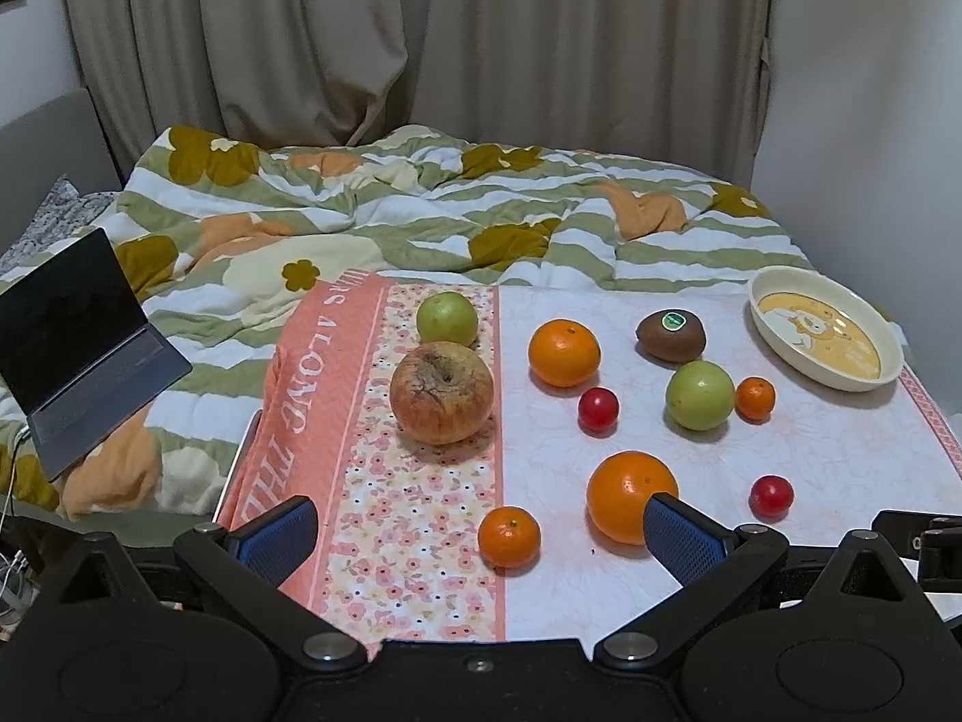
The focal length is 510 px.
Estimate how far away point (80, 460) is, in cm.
56.2
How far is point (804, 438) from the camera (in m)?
0.369
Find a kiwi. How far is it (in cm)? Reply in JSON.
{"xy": [672, 335], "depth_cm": 41.1}
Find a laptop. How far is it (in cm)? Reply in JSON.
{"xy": [69, 337], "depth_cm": 65.6}
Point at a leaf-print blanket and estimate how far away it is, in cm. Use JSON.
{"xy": [220, 229], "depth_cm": 89.1}
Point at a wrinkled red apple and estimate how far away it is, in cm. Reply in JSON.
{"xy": [440, 386], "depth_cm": 32.8}
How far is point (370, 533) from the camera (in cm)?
30.8
